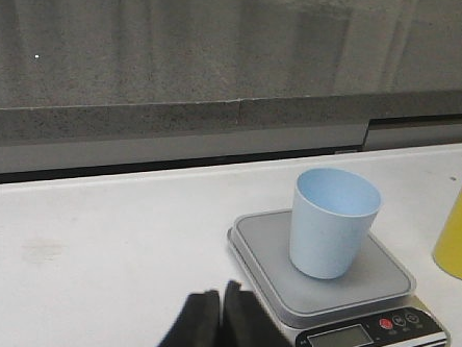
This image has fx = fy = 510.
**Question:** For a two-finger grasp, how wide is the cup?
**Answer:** Something like 65mm.

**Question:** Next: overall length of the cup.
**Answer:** Maybe 101mm.

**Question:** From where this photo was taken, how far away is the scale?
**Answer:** The depth is 449mm.

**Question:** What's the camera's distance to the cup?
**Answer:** Roughly 476mm.

